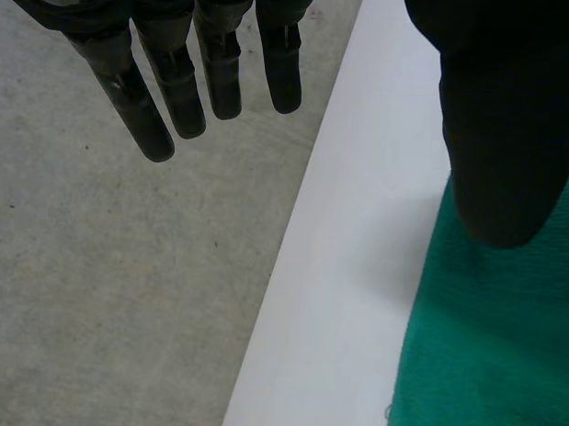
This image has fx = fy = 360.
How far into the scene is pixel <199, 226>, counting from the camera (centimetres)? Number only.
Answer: 55.3
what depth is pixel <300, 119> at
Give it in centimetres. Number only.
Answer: 60.3
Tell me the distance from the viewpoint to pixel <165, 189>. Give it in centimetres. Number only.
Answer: 53.8
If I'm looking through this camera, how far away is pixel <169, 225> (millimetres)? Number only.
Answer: 539
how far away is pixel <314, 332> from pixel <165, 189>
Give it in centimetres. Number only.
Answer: 30.9
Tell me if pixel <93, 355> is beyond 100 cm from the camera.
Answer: No
